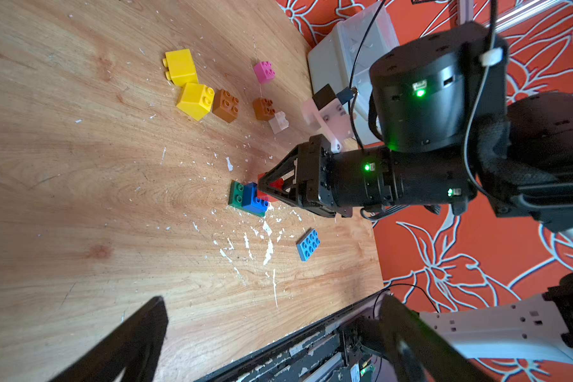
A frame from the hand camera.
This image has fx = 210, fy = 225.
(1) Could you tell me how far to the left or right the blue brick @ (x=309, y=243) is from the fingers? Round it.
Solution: Roughly 7cm to the right.
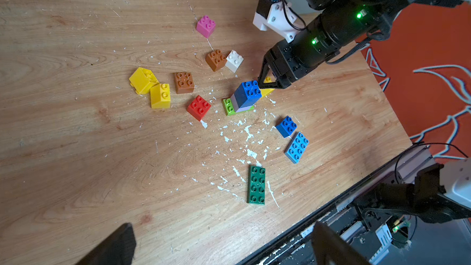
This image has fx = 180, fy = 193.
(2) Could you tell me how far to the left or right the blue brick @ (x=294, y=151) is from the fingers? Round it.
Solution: Roughly 16cm to the right.
